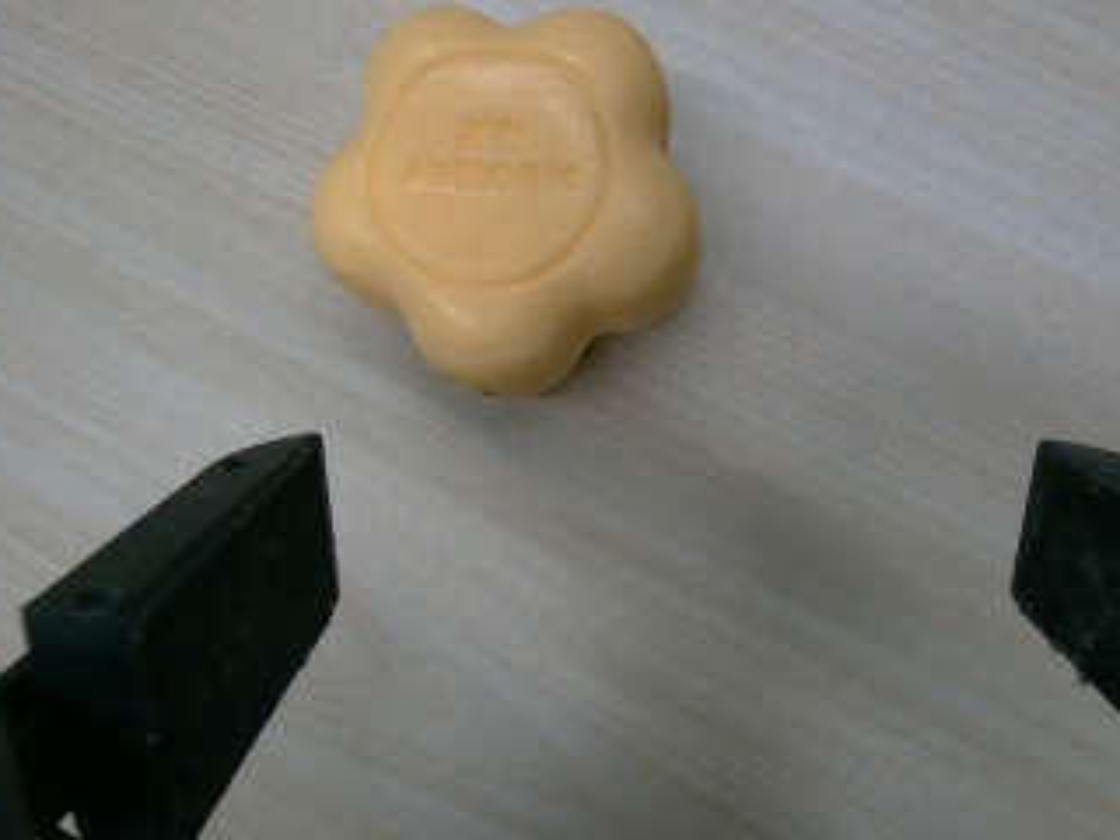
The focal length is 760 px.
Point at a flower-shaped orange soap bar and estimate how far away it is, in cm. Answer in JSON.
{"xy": [502, 211], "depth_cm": 11.7}
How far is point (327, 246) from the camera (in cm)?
12.7
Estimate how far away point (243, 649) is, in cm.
7.2
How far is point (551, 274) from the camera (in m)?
0.116
